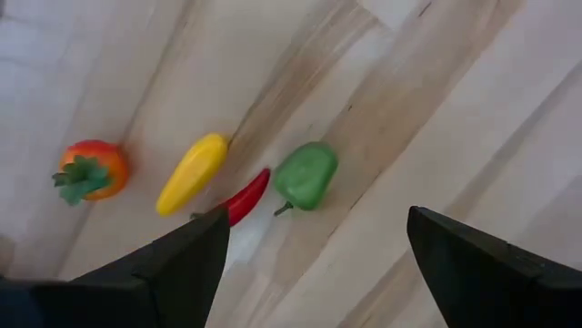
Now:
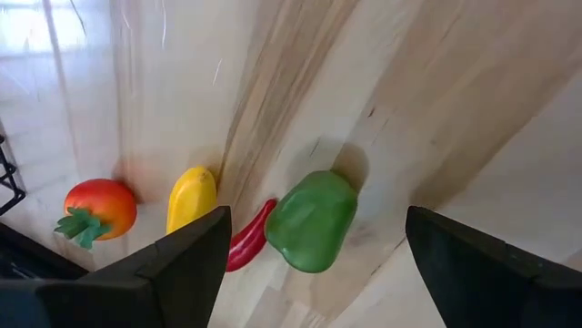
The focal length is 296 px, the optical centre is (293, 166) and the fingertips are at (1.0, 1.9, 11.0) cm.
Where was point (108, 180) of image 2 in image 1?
[107, 144]
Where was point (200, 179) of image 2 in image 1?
[218, 143]
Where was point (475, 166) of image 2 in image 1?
[403, 143]
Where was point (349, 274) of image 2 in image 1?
[311, 238]
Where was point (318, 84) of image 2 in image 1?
[320, 86]
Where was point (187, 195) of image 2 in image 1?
[203, 155]
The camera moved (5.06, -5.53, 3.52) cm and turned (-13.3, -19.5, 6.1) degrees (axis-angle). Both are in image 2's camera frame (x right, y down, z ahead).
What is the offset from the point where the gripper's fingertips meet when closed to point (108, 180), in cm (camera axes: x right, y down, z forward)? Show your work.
In image 1: (107, 144)
Lens distortion: small
Corrected for the turn = (107, 144) rotated by (13.3, 19.5, -6.1) degrees = (218, 93)
Parallax in x = 218 - 108 = 110 px
Pixels from centre = 218 - 293 = -75 px
Depth = (focal length × move right - pixels from centre × move ahead) / parallax = (296 × 5.06 - (-75) × 3.52) / 110 = (1497.76 - (-264)) / 110 = 1761.76 / 110 = 16.0 cm
Right of the camera = (x - centre x) × depth / focal length = (108 - 293) × 16.0 / 296 = -10.0 cm
Down from the camera = (y - centre y) × depth / focal length = (180 - 166) × 16.0 / 296 = 0.8 cm
Offset = (right, down, depth) - fingertips = (-10.0, 0.8, 16.0) - (1.0, 1.9, 11.0) = (-11.0, -1.1, 5.0) cm
Between the fingers? no
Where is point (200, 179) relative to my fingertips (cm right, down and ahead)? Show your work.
In image 1: (218, 143)
Lens distortion: small
Corrected for the turn = (218, 143) rotated by (13.3, 19.5, -6.1) degrees = (314, 75)
Parallax in x = 314 - 200 = 114 px
Pixels from centre = 314 - 293 = 21 px
Depth = (focal length × move right - pixels from centre × move ahead) / parallax = (296 × 5.06 - 21 × 3.52) / 114 = (1497.76 - 73.92) / 114 = 1423.84 / 114 = 12.5 cm
Right of the camera = (x - centre x) × depth / focal length = (200 - 293) × 12.5 / 296 = -3.9 cm
Down from the camera = (y - centre y) × depth / focal length = (179 - 166) × 12.5 / 296 = 0.5 cm
Offset = (right, down, depth) - fingertips = (-3.9, 0.5, 12.5) - (1.0, 1.9, 11.0) = (-4.9, -1.4, 1.5) cm
Between the fingers? no
